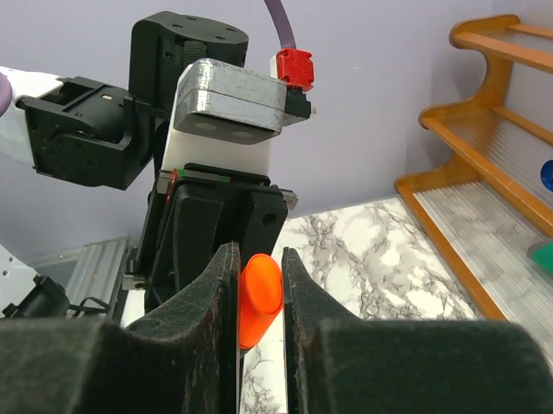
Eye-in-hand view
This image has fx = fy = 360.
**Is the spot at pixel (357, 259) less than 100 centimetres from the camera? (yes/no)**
Yes

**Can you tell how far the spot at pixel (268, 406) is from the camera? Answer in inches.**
Roughly 16.5 inches

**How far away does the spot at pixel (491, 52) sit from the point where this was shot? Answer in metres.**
Roughly 0.507 metres

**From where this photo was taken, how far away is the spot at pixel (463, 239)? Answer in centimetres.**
Roughly 59.3 centimetres

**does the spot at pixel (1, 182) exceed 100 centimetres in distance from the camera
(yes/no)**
No

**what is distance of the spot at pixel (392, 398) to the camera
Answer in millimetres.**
Roughly 29 millimetres

